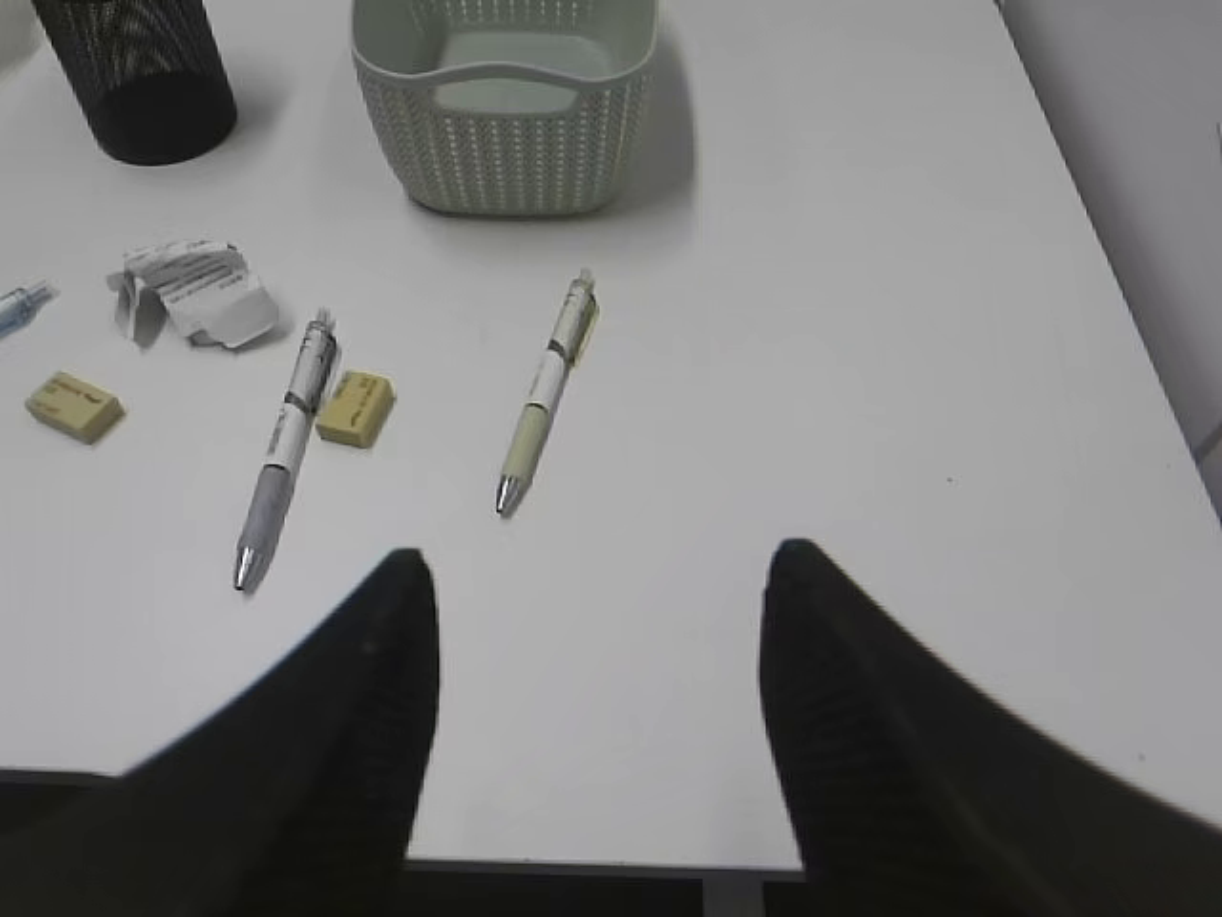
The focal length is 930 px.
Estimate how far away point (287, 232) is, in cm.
48.4
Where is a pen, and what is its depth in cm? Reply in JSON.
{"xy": [316, 358], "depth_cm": 42.3}
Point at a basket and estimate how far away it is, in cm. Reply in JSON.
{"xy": [506, 104], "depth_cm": 46.1}
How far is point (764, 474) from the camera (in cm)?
40.4
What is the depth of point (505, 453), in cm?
40.6
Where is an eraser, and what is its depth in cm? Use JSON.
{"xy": [354, 415], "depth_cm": 40.1}
